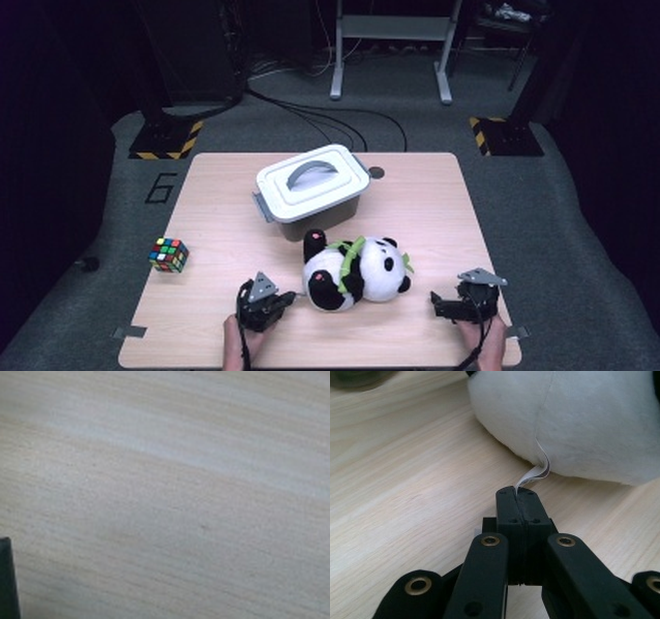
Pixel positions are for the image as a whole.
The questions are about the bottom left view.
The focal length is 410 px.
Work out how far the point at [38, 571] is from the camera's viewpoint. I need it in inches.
4.1 inches

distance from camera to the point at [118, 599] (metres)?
0.099 metres

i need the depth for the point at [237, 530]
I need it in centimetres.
10.9 centimetres

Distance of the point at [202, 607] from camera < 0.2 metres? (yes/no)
yes

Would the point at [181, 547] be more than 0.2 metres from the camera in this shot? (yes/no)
no

